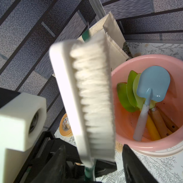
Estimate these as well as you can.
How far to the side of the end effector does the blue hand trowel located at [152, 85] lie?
Right: 6.2 in
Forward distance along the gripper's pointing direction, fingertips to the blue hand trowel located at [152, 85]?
7.5 in
